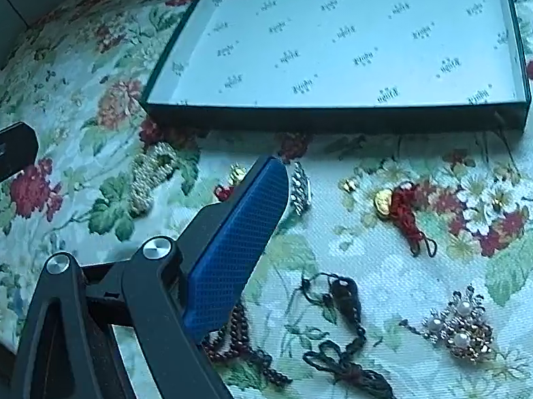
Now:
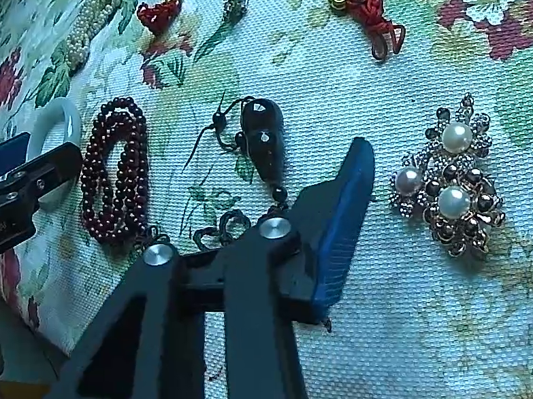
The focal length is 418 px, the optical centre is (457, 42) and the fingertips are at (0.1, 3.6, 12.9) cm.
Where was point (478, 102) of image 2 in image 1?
[476, 282]
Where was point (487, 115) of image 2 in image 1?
[481, 294]
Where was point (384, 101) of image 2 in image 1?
[419, 279]
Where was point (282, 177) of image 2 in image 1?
[360, 322]
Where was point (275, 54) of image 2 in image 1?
[340, 242]
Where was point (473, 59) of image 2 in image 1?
[471, 256]
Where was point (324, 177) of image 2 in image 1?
[387, 321]
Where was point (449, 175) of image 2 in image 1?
[459, 326]
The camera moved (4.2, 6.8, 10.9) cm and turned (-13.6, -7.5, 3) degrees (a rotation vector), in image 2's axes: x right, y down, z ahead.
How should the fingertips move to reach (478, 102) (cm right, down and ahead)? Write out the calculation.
Match in image 1: (476, 282)
Lens distortion: too large to triangulate
Depth ≈ 14.4 cm
Right of the camera = (x − centre x) × depth ÷ focal length = (478 − 457) × 14.4 ÷ 418 = 0.7 cm
Down from the camera = (y − centre y) × depth ÷ focal length = (102 − 42) × 14.4 ÷ 418 = 2.1 cm
From the fingertips = (right, down, depth) − fingertips = (0.7, 2.1, 14.4) − (0.1, 3.6, 12.9) = (0.6, -1.5, 1.5) cm
Between the fingers? no
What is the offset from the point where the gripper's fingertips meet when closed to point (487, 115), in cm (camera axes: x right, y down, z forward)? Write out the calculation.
Match in image 1: (481, 294)
Lens distortion: too large to triangulate
Depth ≈ 14.0 cm
Right of the camera = (x − centre x) × depth ÷ focal length = (487 − 457) × 14.0 ÷ 418 = 1.0 cm
Down from the camera = (y − centre y) × depth ÷ focal length = (115 − 42) × 14.0 ÷ 418 = 2.4 cm
From the fingertips = (right, down, depth) − fingertips = (1.0, 2.4, 14.0) − (0.1, 3.6, 12.9) = (0.9, -1.2, 1.1) cm
Between the fingers? maybe
